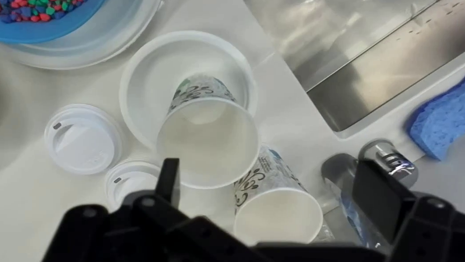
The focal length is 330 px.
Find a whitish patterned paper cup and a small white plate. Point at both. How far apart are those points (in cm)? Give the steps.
Whitish patterned paper cup: pixel (278, 211), depth ≈ 34.3 cm
Small white plate: pixel (183, 54), depth ≈ 34.8 cm
Difference across the image ≈ 19.5 cm
Depth difference = 34.8 - 34.3 = 0.5 cm
Distance = √(difference across the image² + depth difference²) = √(19.5² + 0.5²) = 19.5 cm
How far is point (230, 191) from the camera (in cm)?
43.9
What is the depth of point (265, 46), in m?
0.353
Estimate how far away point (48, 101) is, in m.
0.368
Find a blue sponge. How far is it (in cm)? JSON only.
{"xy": [450, 116], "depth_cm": 38.8}
